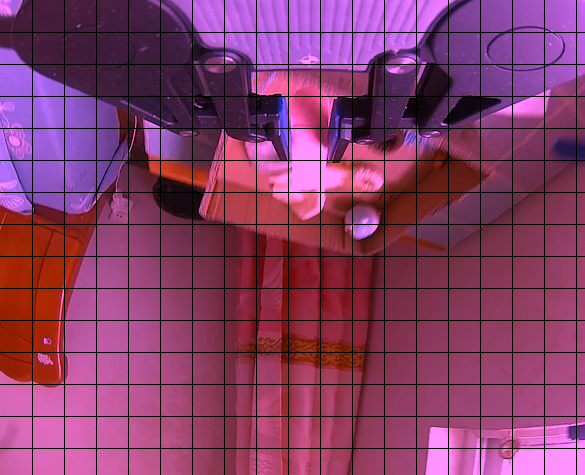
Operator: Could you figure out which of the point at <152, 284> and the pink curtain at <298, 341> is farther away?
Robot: Comparing the point at <152, 284> with the pink curtain at <298, 341>, the object at greater depth is the point at <152, 284>.
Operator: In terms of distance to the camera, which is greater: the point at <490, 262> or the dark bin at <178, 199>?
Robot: Measured from the camera, the farther of the point at <490, 262> and the dark bin at <178, 199> is the dark bin at <178, 199>.
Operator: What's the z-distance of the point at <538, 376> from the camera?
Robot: In this image, the depth of the point at <538, 376> is roughly 0.300 m.
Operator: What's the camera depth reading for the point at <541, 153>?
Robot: Along the camera's viewing axis, the point at <541, 153> is 0.302 m out.
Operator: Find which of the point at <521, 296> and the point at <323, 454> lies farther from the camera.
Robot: Out of the point at <521, 296> and the point at <323, 454>, the one further from the camera is the point at <323, 454>.
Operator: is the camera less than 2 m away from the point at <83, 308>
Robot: yes
